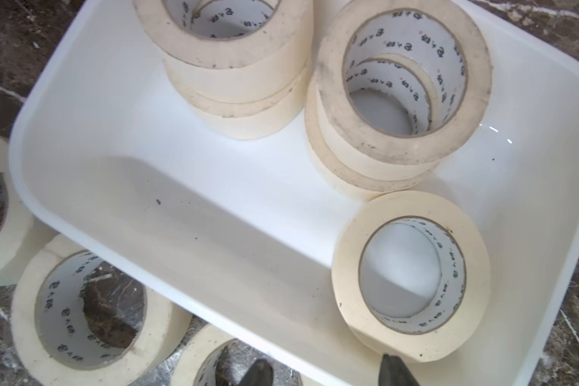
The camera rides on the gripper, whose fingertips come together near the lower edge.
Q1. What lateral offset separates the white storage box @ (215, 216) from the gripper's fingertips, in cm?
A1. 10.1 left

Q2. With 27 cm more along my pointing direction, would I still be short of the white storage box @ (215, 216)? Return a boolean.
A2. False

